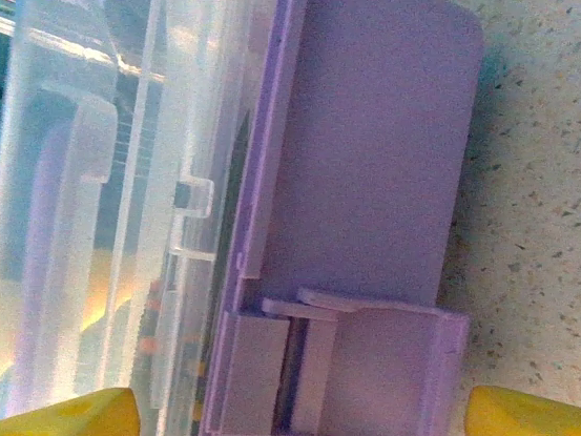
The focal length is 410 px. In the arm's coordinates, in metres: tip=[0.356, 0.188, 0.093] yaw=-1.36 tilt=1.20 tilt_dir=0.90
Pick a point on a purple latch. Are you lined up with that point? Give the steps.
Purple latch: pixel (377, 377)
Spot straight below the gripper: (310, 407)
Gap right in the picture ≈ 0.001 m
Gap up in the picture ≈ 0.007 m
Picture right, in the arm's axes = (cos(yaw), sin(yaw)) = (cos(-1.36), sin(-1.36)) = (0.209, -0.978)
Picture up, in the arm's axes = (-sin(yaw), cos(yaw)) = (0.978, 0.209)
Move = gap right * picture right + gap up * picture up = 0.001 * (0.209, -0.978) + 0.007 * (0.978, 0.209) = (0.007, 0.000) m
Goal = tip + move = (0.356, 0.188) + (0.007, 0.000) = (0.363, 0.188) m
Length of the move = sqrt(0.007^2 + 0.000^2) = 0.007 m
Lined up (within 0.02 m)? 0.007 < 0.02, so yes
